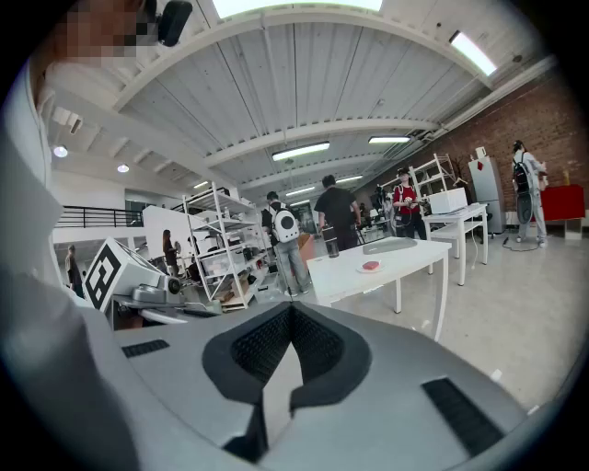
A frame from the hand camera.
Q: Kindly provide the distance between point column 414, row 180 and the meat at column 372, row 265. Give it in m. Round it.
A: 4.4
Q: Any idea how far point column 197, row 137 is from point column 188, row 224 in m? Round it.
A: 1.5
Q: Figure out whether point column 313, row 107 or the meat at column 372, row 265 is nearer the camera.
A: meat at column 372, row 265
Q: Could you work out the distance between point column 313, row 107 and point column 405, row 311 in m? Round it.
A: 3.0
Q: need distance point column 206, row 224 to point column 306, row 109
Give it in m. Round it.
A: 2.4
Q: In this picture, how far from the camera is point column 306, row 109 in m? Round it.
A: 1.8
